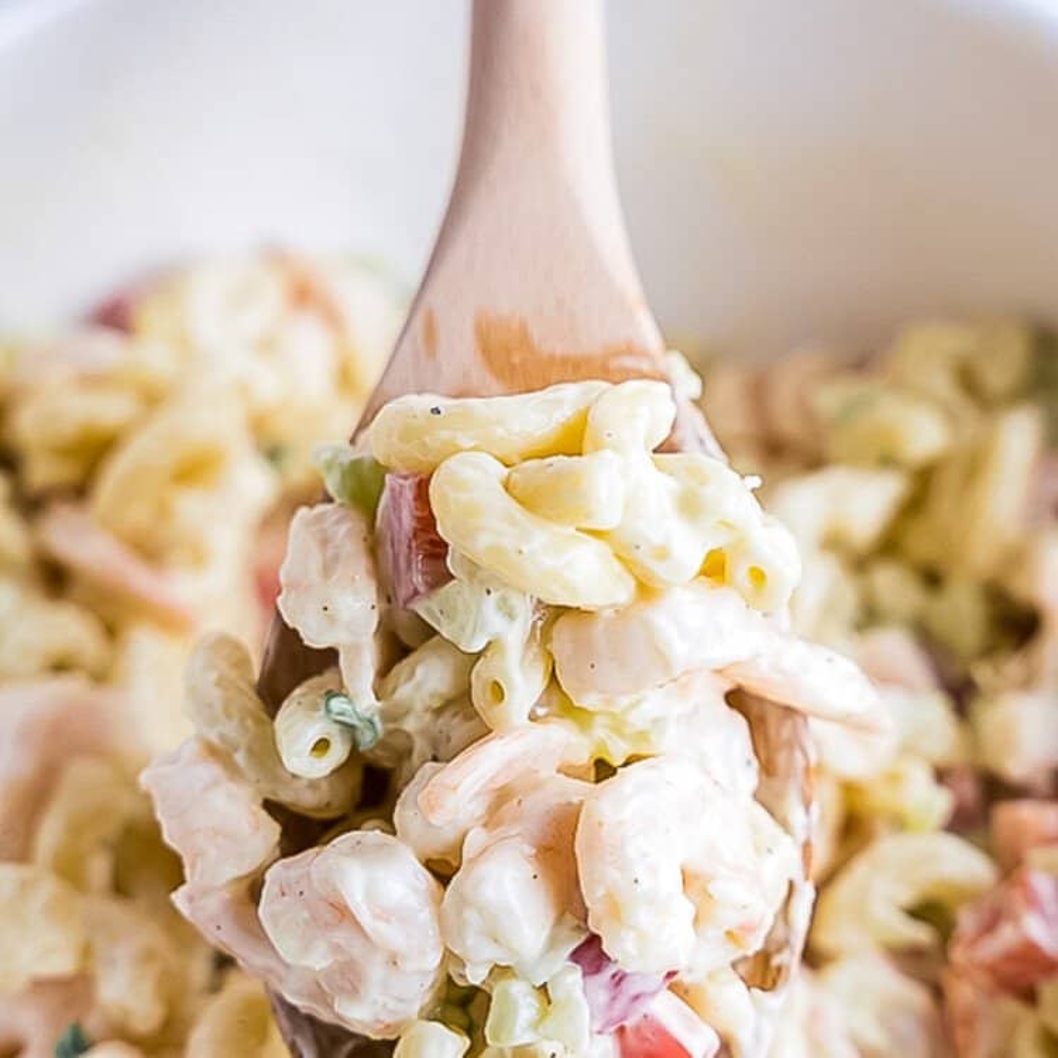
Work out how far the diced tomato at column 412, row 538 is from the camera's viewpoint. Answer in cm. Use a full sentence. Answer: The z-distance from the camera to the diced tomato at column 412, row 538 is 31.4 centimeters.
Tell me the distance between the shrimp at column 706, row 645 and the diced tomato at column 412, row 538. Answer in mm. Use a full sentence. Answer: The 3D distance between the shrimp at column 706, row 645 and the diced tomato at column 412, row 538 comes to 38 millimeters.
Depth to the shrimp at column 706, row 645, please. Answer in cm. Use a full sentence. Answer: The shrimp at column 706, row 645 lies at roughly 30.6 centimeters from the camera.
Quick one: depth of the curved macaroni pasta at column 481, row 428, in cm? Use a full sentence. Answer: The camera sees the curved macaroni pasta at column 481, row 428 at a depth of 31.3 centimeters.
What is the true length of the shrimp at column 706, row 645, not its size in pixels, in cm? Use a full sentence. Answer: The length of the shrimp at column 706, row 645 is about 3.8 centimeters.
